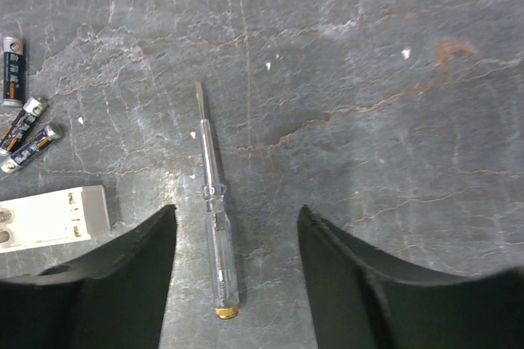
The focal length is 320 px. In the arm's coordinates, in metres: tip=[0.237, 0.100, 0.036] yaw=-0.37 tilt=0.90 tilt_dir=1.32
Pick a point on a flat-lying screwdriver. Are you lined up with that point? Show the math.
Flat-lying screwdriver: at (214, 196)
Where the gripper would land, going straight down: (245, 205)
Gap right in the image ≈ -0.018 m
Gap up in the image ≈ 0.005 m
Image right, in the arm's axes = (cos(yaw), sin(yaw)) = (cos(-0.37), sin(-0.37)) = (0.932, -0.362)
Image up, in the arm's axes = (-sin(yaw), cos(yaw)) = (0.362, 0.932)
Move = gap right × image right + gap up × image up = -0.018 × (0.932, -0.362) + 0.005 × (0.362, 0.932) = (-0.015, 0.011) m
New position = tip + move = (0.237, 0.100) + (-0.015, 0.011) = (0.222, 0.111) m
Distance to move = √((-0.015)² + 0.011²) = 0.019 m
Lined up (within 0.02 m)? 0.019 < 0.02, so yes
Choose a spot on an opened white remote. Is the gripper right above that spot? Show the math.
Opened white remote: at (21, 222)
Where the gripper would land, going straight down: (245, 205)
Gap right in the image ≈ -0.129 m
Gap up in the image ≈ -0.010 m
Image right, in the arm's axes = (cos(yaw), sin(yaw)) = (cos(-0.37), sin(-0.37)) = (0.932, -0.362)
Image up, in the arm's axes = (-sin(yaw), cos(yaw)) = (0.362, 0.932)
Move = gap right × image right + gap up × image up = -0.129 × (0.932, -0.362) + (-0.010) × (0.362, 0.932) = (-0.124, 0.037) m
New position = tip + move = (0.237, 0.100) + (-0.124, 0.037) = (0.113, 0.137) m
Distance to move = √((-0.124)² + 0.037²) = 0.129 m
Lined up (within 0.02 m)? 0.129 ≥ 0.02, so no
